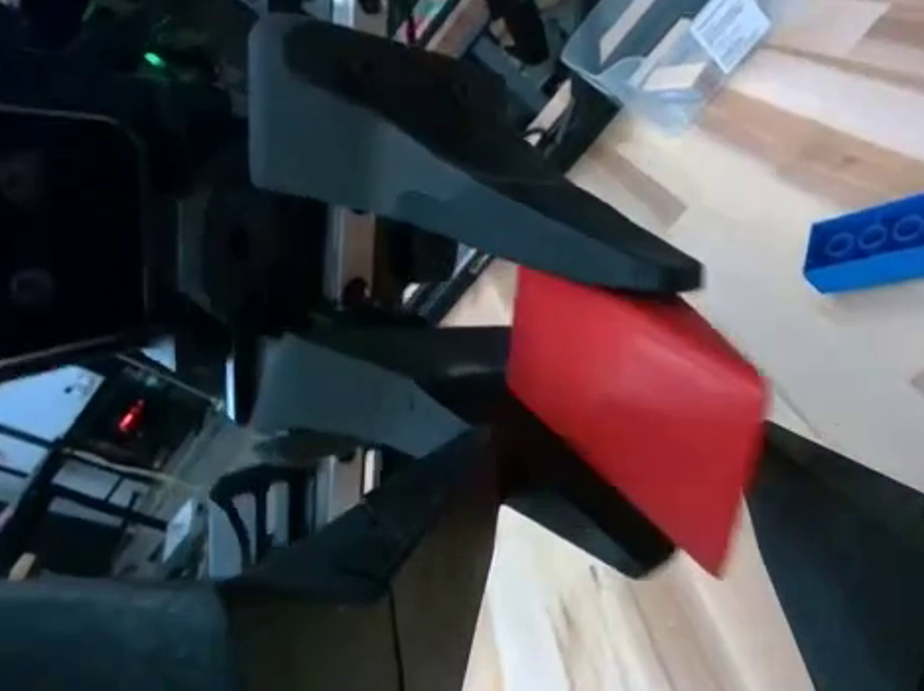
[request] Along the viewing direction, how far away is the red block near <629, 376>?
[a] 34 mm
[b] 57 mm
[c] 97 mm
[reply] [c]
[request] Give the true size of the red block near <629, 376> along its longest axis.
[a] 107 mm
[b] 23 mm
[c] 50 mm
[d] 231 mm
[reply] [c]
